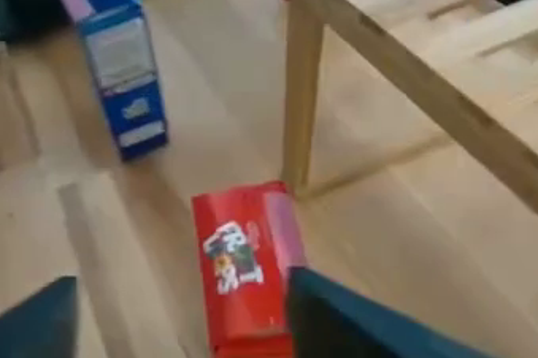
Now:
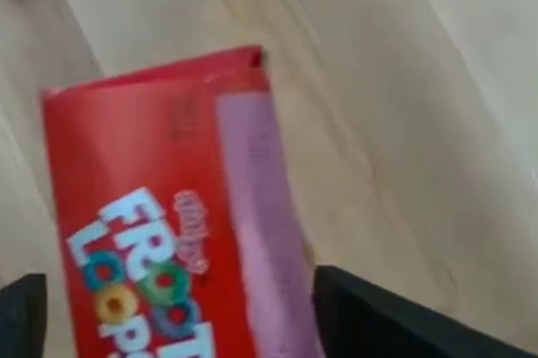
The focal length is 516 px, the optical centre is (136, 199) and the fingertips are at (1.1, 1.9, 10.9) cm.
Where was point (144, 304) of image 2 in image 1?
[233, 260]
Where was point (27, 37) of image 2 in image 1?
[168, 234]
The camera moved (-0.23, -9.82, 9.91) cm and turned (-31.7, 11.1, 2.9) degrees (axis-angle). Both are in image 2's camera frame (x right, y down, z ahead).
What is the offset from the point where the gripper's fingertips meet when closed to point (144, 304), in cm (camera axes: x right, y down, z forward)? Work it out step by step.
Same point in image 1: (233, 260)
Lens distortion: small
Without the rotation = (233, 260) rotated by (31.7, -11.1, -2.9) degrees = (129, -43)
Parallax in y = -43 - 304 = -347 px
Pixels from centre = -43 - 199 = -242 px
Depth = (focal length * move down - pixels from centre * move ahead) / parallax = (516 * (-9.82) - (-242) * 9.91) / (-347) = (-5067.12 - (-2398.22)) / (-347) = -2668.9 / (-347) = 7.7 cm
Right of the camera = (x - centre x) * depth / focal length = (144 - 136) * 7.7 / 516 = 0.1 cm
Down from the camera = (y - centre y) * depth / focal length = (304 - 199) * 7.7 / 516 = 1.6 cm
Offset = (right, down, depth) - fingertips = (0.1, 1.6, 7.7) - (1.1, 1.9, 10.9) = (-1.0, -0.3, -3.2) cm
Is that point where the fingertips would close? maybe
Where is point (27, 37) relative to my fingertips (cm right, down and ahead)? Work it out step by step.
Same point in image 1: (168, 234)
Lens distortion: small
Without the rotation = (168, 234) rotated by (31.7, -11.1, -2.9) degrees = (56, -74)
Parallax in y = -74 - 37 = -111 px
Pixels from centre = -74 - 199 = -273 px
Depth = (focal length * move down - pixels from centre * move ahead) / parallax = (516 * (-9.82) - (-273) * 9.91) / (-111) = (-5067.12 - (-2705.43)) / (-111) = -2361.69 / (-111) = 21.3 cm
Right of the camera = (x - centre x) * depth / focal length = (27 - 136) * 21.3 / 516 = -4.5 cm
Down from the camera = (y - centre y) * depth / focal length = (37 - 199) * 21.3 / 516 = -6.7 cm
Offset = (right, down, depth) - fingertips = (-4.5, -6.7, 21.3) - (1.1, 1.9, 10.9) = (-5.6, -8.6, 10.4) cm
Is that point where the fingertips would close? no
